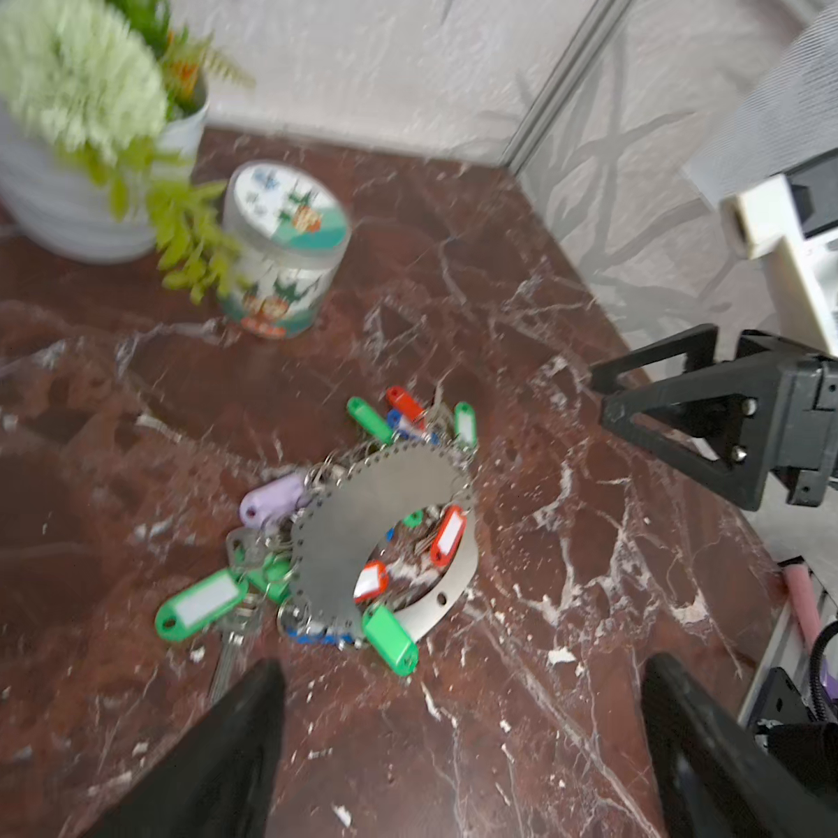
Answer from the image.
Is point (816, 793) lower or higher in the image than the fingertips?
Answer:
Point (816, 793) is lower in the image.
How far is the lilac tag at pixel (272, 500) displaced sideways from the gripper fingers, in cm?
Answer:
Estimate: 12.3cm to the left.
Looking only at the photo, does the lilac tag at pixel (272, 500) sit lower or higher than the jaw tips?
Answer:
In the photo, the lilac tag at pixel (272, 500) appears higher than the jaw tips.
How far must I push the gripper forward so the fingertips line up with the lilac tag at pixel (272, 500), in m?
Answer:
Approximately 0.195m.
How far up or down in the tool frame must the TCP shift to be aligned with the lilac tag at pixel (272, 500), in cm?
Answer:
Move the gripper 9.7cm down.
